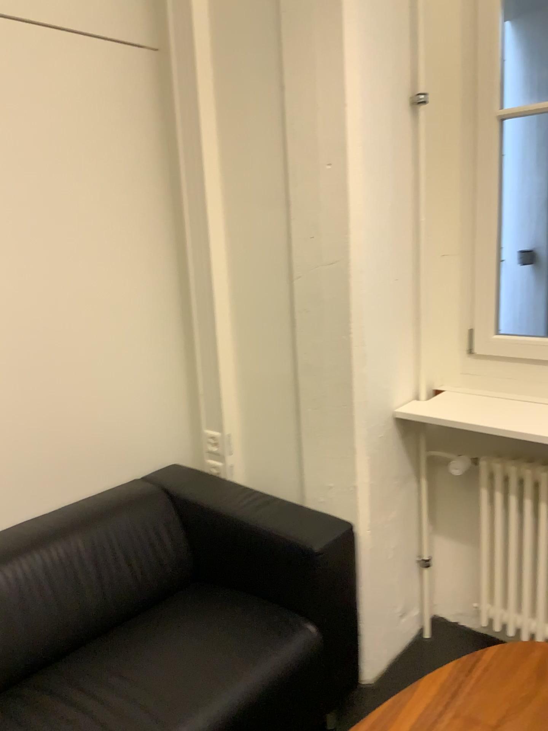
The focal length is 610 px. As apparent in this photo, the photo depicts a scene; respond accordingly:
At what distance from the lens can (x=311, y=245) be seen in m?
1.89

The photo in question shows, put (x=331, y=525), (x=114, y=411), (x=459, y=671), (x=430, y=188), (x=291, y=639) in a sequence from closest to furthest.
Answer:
(x=459, y=671) < (x=291, y=639) < (x=331, y=525) < (x=430, y=188) < (x=114, y=411)

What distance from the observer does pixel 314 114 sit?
178 cm

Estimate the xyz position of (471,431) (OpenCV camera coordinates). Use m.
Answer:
(0.62, 0.23, 1.89)

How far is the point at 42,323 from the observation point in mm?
1912

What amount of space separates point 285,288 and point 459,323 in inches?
25.9

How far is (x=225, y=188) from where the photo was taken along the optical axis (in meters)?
2.06

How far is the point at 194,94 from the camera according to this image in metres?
2.00

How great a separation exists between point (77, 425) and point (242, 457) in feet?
2.01

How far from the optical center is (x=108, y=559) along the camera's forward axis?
184cm

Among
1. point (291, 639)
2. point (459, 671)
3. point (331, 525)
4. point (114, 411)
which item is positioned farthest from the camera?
point (114, 411)

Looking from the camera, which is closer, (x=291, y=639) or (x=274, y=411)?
(x=291, y=639)

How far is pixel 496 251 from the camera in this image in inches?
85.5

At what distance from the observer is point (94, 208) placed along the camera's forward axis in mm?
2010

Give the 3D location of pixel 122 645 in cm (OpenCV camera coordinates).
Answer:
(-43, 82, 173)

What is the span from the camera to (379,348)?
6.11ft

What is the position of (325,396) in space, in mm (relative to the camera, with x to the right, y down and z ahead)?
(168, 126, 1942)

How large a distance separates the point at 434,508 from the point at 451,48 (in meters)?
1.55

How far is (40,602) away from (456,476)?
56.1 inches

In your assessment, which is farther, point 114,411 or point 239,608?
point 114,411

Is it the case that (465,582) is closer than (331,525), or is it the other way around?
(331,525)

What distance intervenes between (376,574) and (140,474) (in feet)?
2.98

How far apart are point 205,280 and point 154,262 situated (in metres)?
0.22
